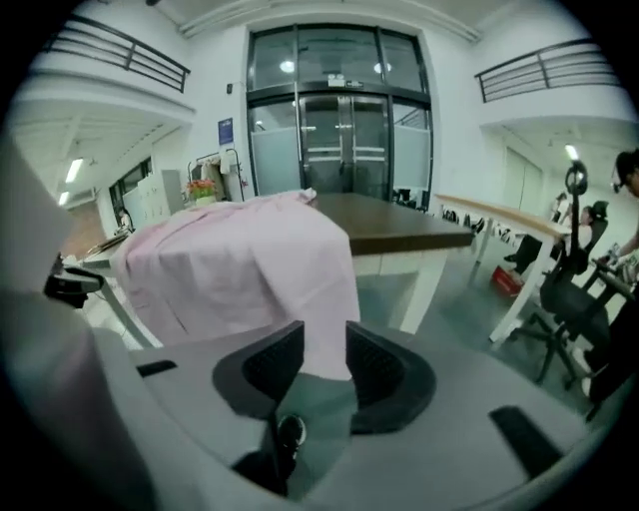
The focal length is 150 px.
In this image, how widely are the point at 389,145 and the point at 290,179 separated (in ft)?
6.409

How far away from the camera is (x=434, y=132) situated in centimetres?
203.4

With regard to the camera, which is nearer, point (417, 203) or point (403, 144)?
point (403, 144)

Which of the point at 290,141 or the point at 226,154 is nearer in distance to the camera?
the point at 226,154

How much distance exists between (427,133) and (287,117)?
2.721 metres

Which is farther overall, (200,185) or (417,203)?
(417,203)

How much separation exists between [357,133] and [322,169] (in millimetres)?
914

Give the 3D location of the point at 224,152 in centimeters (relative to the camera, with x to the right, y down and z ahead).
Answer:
(-153.7, -154.4, 187.6)

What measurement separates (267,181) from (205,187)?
2219 mm

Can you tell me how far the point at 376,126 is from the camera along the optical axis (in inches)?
85.38

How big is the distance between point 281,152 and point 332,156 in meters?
0.950

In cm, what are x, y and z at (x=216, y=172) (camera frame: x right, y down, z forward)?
(-165.8, -122.7, 192.2)

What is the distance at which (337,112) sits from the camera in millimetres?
2077

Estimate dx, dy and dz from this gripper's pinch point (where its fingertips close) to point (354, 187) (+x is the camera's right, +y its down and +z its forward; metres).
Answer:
(0.619, -1.231, 2.545)

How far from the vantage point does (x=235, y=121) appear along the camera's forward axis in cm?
186.0

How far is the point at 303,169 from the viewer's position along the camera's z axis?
248.9 cm

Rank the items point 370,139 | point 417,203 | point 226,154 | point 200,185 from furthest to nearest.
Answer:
point 417,203
point 370,139
point 226,154
point 200,185

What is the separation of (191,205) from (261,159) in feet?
7.370

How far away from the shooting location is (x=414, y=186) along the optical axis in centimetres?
265.9

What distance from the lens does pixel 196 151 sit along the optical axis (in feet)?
6.585

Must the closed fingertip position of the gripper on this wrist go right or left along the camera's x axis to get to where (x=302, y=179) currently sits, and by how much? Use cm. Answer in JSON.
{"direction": "left", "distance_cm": 35.1}

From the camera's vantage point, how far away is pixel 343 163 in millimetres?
2472

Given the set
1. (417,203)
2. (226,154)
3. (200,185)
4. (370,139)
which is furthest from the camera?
(417,203)

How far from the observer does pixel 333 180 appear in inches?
102.52

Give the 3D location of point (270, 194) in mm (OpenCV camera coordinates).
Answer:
(-1013, -1099, 2757)

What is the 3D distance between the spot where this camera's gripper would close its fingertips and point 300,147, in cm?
290.3
